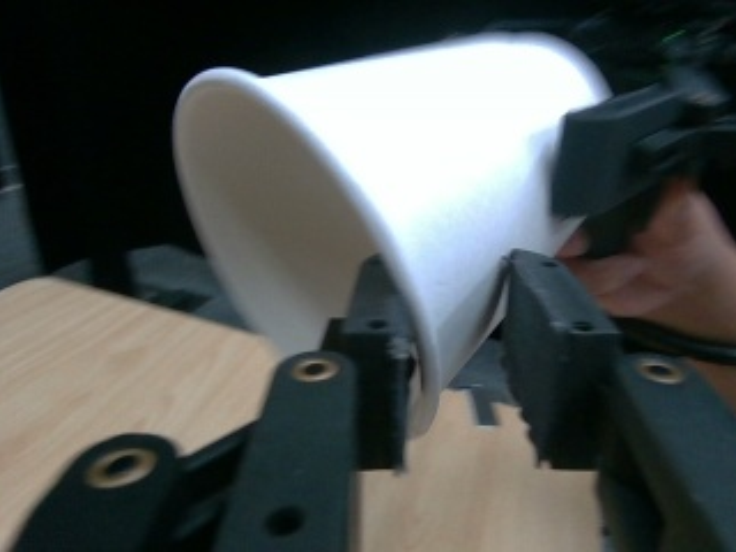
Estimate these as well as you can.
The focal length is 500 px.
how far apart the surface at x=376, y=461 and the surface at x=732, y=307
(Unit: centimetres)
Around 23.9 cm.
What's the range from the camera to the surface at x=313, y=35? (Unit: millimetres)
1196 mm.
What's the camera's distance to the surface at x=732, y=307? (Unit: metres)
0.235 m.
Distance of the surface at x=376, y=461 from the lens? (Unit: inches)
Somewhere near 3.2 in.
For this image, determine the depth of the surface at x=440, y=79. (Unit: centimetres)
11.9 cm.
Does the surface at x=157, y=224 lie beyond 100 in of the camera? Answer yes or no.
No
